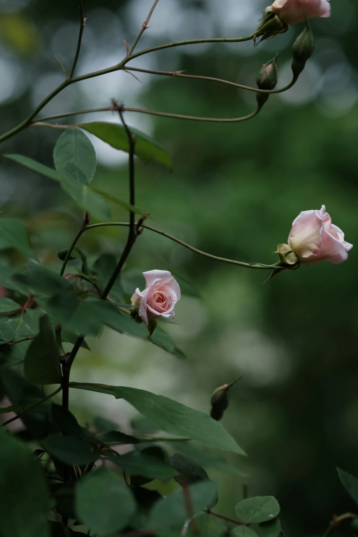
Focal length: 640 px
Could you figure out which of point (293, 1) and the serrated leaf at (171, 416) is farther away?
point (293, 1)

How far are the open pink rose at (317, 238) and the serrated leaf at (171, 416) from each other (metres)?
~0.144m

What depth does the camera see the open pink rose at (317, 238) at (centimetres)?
~39.4cm

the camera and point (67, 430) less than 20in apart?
yes

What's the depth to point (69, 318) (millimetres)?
~301mm

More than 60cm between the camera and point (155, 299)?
no

